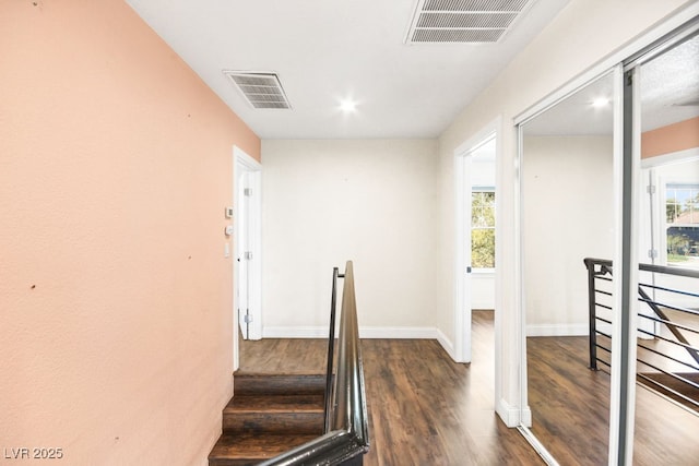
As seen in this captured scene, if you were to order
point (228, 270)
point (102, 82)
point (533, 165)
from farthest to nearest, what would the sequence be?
point (228, 270), point (533, 165), point (102, 82)

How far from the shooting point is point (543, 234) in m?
1.98

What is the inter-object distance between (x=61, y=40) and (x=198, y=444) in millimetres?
2461

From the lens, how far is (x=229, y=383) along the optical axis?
283cm

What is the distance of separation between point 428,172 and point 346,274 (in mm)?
2698

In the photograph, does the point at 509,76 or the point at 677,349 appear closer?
the point at 677,349

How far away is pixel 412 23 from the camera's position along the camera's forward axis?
1688 millimetres

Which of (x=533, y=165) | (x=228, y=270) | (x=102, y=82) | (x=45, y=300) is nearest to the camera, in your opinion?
(x=45, y=300)

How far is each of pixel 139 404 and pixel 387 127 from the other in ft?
10.6

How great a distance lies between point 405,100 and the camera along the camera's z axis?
2.79 metres

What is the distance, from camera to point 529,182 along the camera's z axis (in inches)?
82.0

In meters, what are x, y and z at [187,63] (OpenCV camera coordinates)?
(-1.09, -1.14, 2.09)

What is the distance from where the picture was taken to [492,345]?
12.7 feet

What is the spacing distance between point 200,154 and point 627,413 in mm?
2867

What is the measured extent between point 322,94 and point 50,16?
5.84 feet

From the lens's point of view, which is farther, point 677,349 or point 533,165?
point 533,165

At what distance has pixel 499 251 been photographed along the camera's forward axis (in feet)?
7.67

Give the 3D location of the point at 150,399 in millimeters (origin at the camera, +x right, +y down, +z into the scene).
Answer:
(-1070, 897, 1662)

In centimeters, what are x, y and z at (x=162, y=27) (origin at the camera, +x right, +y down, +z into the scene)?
(-104, -114, 172)

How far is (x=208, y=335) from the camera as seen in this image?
2.40 meters

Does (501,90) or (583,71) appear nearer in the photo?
(583,71)

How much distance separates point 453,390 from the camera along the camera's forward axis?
2.79m

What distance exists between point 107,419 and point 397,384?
2238 millimetres
